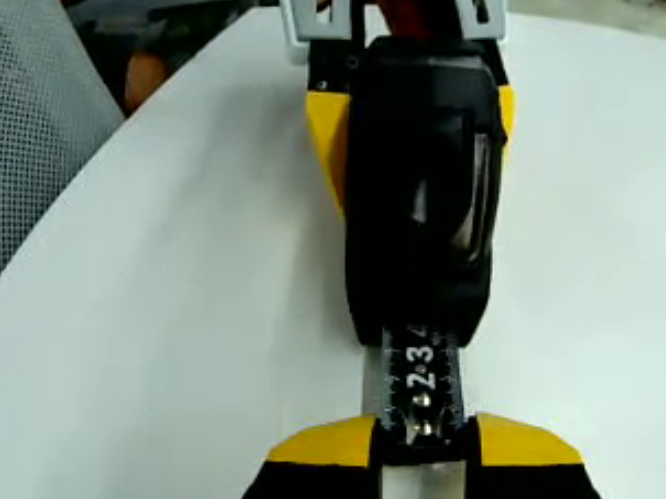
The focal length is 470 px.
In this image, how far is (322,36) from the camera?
0.551 ft

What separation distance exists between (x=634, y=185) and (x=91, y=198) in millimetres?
310

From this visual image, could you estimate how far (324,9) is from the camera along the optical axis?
0.561ft

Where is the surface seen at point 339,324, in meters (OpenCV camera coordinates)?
(0.002, 0.028, 0.176)

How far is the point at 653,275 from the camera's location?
175 mm

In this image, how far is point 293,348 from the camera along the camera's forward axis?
0.169 meters

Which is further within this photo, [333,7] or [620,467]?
[333,7]

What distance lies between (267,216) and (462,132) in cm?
12.3

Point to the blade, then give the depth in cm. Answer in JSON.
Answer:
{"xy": [420, 387], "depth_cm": 12.5}

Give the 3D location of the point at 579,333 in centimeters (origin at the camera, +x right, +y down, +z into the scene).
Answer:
(9.3, 3.5, 16.1)

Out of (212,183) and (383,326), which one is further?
(212,183)

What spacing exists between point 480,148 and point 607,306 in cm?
9.9

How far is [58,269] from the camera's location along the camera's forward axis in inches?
7.91

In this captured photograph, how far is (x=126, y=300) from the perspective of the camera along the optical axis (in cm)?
18.8

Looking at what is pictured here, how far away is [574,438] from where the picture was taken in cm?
13.1

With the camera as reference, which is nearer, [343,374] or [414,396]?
[414,396]

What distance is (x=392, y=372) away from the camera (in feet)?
0.439

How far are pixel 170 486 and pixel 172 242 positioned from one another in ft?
0.377
